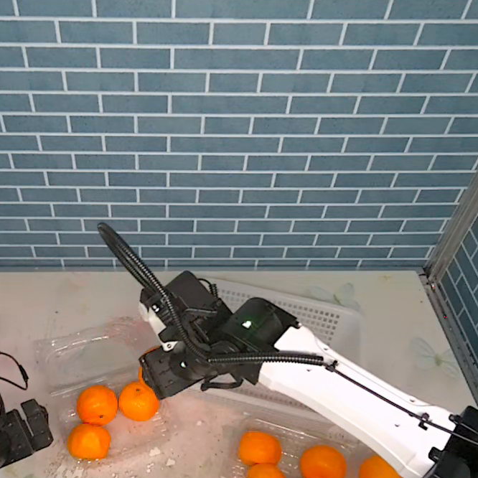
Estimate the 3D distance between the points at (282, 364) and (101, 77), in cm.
64.7
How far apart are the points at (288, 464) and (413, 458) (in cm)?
48.3
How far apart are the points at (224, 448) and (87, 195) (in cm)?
58.5
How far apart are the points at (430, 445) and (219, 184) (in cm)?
74.1
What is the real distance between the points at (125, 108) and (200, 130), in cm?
14.7
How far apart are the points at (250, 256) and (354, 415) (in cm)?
78.1
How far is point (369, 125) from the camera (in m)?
0.987
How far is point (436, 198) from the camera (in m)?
1.125
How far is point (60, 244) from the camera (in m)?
1.219
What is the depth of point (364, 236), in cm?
120.3
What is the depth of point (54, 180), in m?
1.080
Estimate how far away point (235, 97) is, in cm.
94.3
